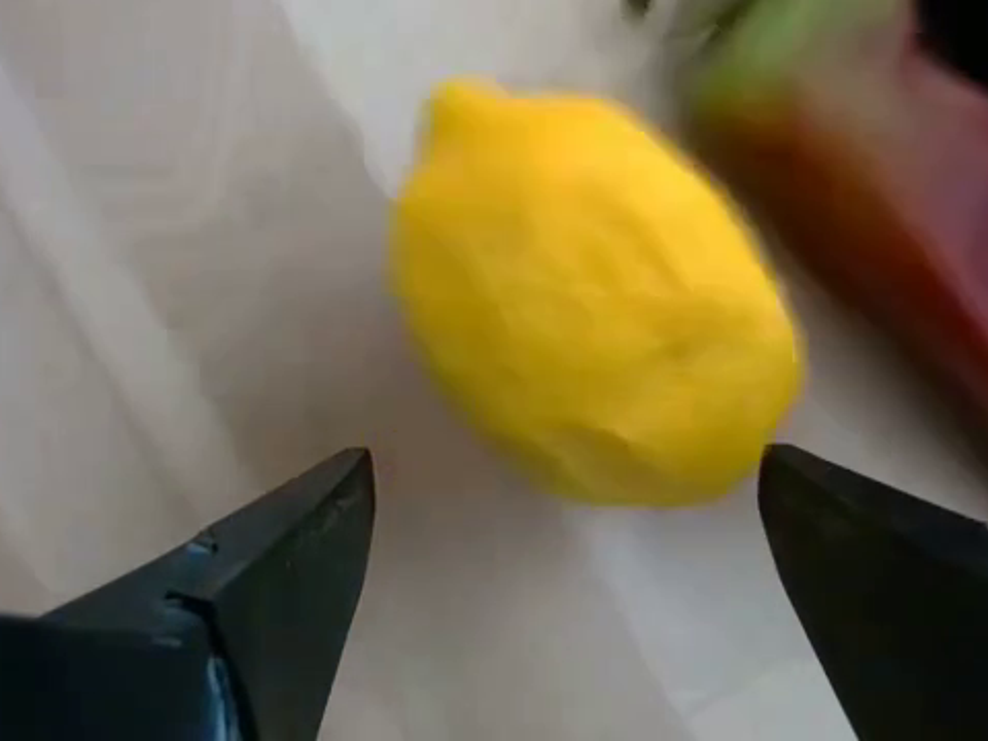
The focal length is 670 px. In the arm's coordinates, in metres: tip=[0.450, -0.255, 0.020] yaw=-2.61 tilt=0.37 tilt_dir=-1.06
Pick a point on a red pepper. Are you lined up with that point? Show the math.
Red pepper: at (947, 245)
Going straight down, the gripper lands at: (560, 483)
Error right in the picture: about 0.051 m
Error up in the picture: about 0.036 m
Picture right, in the arm's axes = (cos(yaw), sin(yaw)) = (cos(-2.61), sin(-2.61)) = (-0.862, -0.507)
Picture up, in the arm's axes = (-sin(yaw), cos(yaw)) = (0.507, -0.862)
Move = error right * picture right + error up * picture up = 0.051 * (-0.862, -0.507) + 0.036 * (0.507, -0.862) = (-0.026, -0.057) m
Target = tip + move = (0.450, -0.255) + (-0.026, -0.057) = (0.424, -0.312) m
Distance to move = sqrt((-0.026)^2 + (-0.057)^2) = 0.063 m
Lined up (within 0.02 m)? 0.063 >= 0.02, so no
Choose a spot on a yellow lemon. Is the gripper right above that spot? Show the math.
Yellow lemon: at (589, 295)
Going straight down, the gripper lands at: (560, 483)
Error right in the picture: about 0.000 m
Error up in the picture: about 0.026 m
Picture right, in the arm's axes = (cos(yaw), sin(yaw)) = (cos(-2.61), sin(-2.61)) = (-0.862, -0.507)
Picture up, in the arm's axes = (-sin(yaw), cos(yaw)) = (0.507, -0.862)
Move = error right * picture right + error up * picture up = 0.000 * (-0.862, -0.507) + 0.026 * (0.507, -0.862) = (0.013, -0.022) m
Target = tip + move = (0.450, -0.255) + (0.013, -0.022) = (0.463, -0.277) m
Distance to move = sqrt(0.013^2 + (-0.022)^2) = 0.026 m
Lined up (within 0.02 m)? 0.026 >= 0.02, so no
